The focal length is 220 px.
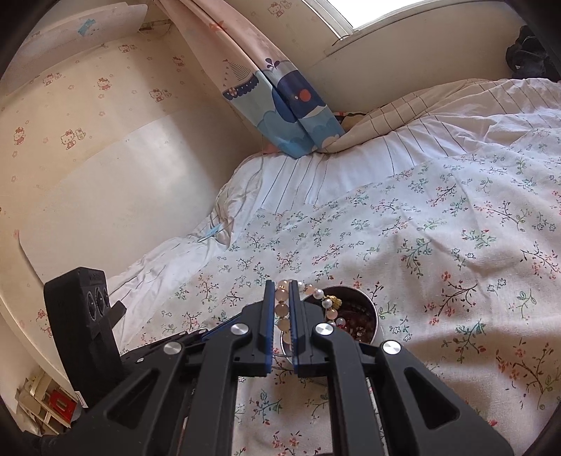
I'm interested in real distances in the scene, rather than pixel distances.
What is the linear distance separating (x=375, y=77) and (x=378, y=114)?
215 mm

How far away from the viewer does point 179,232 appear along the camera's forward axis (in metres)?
0.83

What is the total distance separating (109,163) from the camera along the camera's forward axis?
64.7cm

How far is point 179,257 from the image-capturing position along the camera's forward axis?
0.58 m

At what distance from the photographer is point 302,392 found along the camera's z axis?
0.595 ft

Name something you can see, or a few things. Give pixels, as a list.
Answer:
- pale pink bead bracelet (281, 309)

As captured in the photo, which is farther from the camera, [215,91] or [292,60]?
[215,91]

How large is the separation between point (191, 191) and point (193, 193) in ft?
0.04

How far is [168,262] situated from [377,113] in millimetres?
904

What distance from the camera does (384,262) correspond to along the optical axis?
9.66 inches

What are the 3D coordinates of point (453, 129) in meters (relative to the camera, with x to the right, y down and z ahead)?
(0.431, -0.266, 0.364)

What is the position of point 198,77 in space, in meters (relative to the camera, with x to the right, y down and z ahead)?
(-0.516, -0.978, 1.002)

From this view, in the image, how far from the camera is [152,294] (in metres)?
0.44

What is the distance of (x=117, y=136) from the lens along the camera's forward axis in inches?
26.44

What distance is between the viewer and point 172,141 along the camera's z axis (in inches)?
34.01

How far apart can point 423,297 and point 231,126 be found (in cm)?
126.0

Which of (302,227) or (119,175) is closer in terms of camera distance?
(302,227)

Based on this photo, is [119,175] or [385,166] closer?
[385,166]
